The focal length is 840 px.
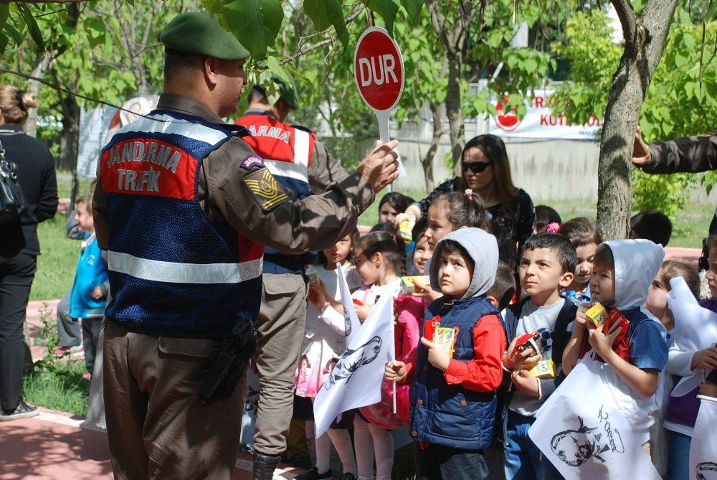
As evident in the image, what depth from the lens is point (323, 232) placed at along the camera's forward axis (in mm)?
2832

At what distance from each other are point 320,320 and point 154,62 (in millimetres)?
12171

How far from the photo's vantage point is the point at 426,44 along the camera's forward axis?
959 cm

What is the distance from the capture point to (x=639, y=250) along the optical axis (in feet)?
11.8

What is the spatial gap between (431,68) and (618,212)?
5.70 metres

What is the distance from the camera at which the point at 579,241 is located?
4.75m

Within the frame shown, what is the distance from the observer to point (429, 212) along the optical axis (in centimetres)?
473

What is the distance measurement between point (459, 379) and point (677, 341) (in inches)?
39.4

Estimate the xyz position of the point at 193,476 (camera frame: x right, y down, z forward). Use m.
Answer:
(-0.57, 0.81, 2.86)

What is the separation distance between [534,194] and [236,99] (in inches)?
865

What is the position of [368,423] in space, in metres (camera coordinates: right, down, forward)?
(0.06, 1.02, 4.66)

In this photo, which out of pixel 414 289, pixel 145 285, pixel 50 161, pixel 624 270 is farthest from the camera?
pixel 50 161

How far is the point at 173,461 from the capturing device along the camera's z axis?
2.85 m

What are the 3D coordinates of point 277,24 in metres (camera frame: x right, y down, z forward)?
(-0.23, -0.60, 2.33)

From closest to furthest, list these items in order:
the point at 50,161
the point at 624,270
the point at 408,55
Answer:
the point at 624,270, the point at 50,161, the point at 408,55

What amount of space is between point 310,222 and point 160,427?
2.85 ft

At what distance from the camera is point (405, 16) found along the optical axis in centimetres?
923

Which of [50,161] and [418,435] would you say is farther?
[50,161]

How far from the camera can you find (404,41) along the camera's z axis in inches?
379

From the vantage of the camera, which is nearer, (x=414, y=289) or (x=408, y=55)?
(x=414, y=289)

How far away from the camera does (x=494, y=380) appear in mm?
3754

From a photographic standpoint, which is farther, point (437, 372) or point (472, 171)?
point (472, 171)

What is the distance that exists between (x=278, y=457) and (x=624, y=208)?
234cm
